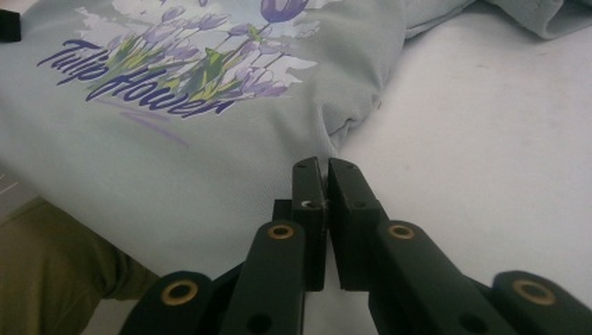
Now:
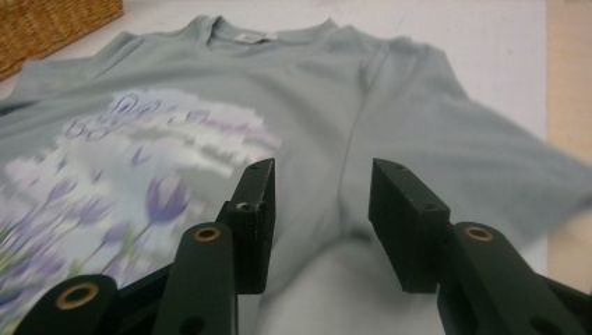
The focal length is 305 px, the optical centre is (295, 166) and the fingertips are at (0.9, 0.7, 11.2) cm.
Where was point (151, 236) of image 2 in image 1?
[273, 29]
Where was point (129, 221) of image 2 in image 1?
[248, 23]
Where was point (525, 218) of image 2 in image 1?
out of view
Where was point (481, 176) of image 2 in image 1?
out of view
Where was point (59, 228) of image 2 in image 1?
[182, 33]
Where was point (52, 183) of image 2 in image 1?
[161, 11]
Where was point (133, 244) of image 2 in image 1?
[259, 34]
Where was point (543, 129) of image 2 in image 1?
out of view
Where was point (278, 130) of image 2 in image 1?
out of view
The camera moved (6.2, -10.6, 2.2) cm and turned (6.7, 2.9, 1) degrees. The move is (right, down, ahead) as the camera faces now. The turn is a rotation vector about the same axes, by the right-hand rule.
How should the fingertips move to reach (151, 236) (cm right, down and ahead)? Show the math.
Match in image 1: (273, 29)
Lens distortion: small
With the camera's turn undone = (273, 29) rotated by (-6.7, -2.9, -1) degrees = (257, 70)
Shift in y = 70 - 236 = -166 px
Pixels from centre = 70 - 166 = -96 px
Depth = (focal length × move down - pixels from centre × move ahead) / shift = (305 × (-10.6) - (-96) × 2.2) / (-166) = (-3233 - (-211.2)) / (-166) = -3021.8 / (-166) = 18.2 cm
Right of the camera = (x - centre x) × depth / focal length = (151 - 295) × 18.2 / 305 = -8.6 cm
Down from the camera = (y - centre y) × depth / focal length = (236 - 166) × 18.2 / 305 = 4.2 cm
Offset = (right, down, depth) - fingertips = (-8.6, 4.2, 18.2) - (0.9, 0.7, 11.2) = (-9.5, 3.5, 7.0) cm
Would closing now pinch that exact spot? no
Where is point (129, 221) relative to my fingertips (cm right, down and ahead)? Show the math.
Match in image 1: (248, 23)
Lens distortion: small
With the camera's turn undone = (248, 23) rotated by (-6.7, -2.9, -1) degrees = (232, 64)
Shift in y = 64 - 221 = -157 px
Pixels from centre = 64 - 166 = -102 px
Depth = (focal length × move down - pixels from centre × move ahead) / shift = (305 × (-10.6) - (-102) × 2.2) / (-157) = (-3233 - (-224.4)) / (-157) = -3008.6 / (-157) = 19.2 cm
Right of the camera ≈ -10.6 cm
Down from the camera ≈ 3.5 cm
Offset = (right, down, depth) - fingertips = (-10.6, 3.5, 19.2) - (0.9, 0.7, 11.2) = (-11.5, 2.8, 8.0) cm
Would closing now pinch that exact spot? no
